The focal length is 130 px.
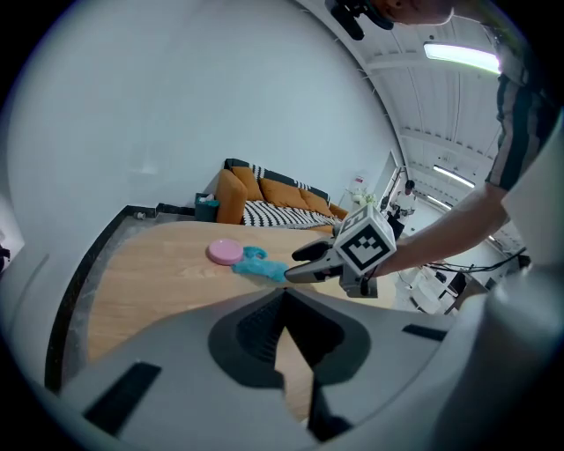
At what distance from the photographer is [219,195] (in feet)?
3.030

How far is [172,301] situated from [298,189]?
5.071ft

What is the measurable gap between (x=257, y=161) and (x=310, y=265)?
1.292 metres

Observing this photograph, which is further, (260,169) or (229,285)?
(260,169)

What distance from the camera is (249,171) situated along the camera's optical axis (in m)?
1.126

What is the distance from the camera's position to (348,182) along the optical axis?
218.6 centimetres

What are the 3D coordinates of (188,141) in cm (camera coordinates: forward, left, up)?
(84.1, 77.1, 68.5)

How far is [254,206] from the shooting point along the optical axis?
942mm

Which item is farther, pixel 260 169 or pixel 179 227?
pixel 260 169

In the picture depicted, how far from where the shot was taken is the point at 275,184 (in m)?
1.275

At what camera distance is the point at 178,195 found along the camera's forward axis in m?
1.013

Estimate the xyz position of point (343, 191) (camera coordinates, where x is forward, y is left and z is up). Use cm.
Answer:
(223.0, -107.8, 60.8)

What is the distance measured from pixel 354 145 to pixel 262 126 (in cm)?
157.4

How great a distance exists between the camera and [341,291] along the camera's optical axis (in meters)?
0.346

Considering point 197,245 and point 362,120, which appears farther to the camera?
point 362,120

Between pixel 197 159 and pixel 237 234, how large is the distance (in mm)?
1002

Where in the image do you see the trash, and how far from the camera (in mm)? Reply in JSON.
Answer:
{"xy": [257, 265], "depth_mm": 281}

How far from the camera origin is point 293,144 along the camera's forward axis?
53.22 inches
